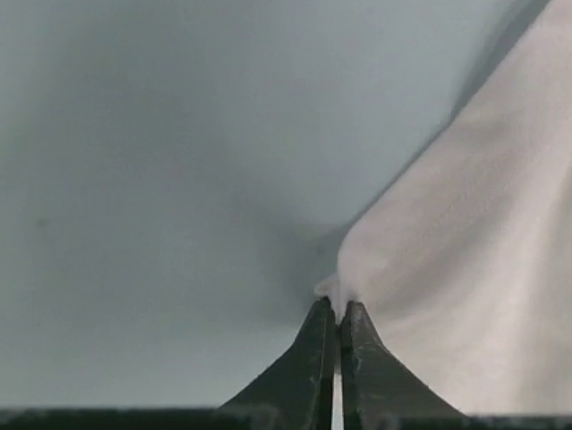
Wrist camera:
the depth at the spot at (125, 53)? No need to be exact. about 12 cm
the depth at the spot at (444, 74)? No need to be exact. about 14 cm
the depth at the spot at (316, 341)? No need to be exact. about 11 cm
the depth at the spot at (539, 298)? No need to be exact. about 16 cm
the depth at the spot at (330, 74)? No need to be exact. about 13 cm
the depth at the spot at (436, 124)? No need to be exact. about 14 cm
